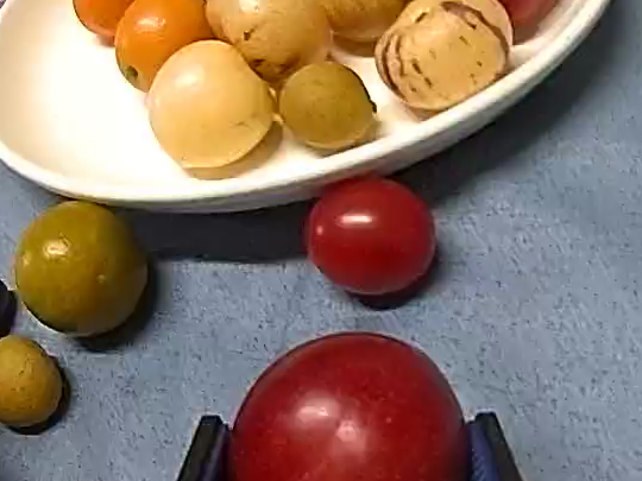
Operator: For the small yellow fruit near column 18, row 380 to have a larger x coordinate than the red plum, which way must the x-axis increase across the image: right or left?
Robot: left
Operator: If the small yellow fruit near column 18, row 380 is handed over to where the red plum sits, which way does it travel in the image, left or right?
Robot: right
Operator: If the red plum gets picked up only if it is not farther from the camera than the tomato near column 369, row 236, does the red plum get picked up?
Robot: yes
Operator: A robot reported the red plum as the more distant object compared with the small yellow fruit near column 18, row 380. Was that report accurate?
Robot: no
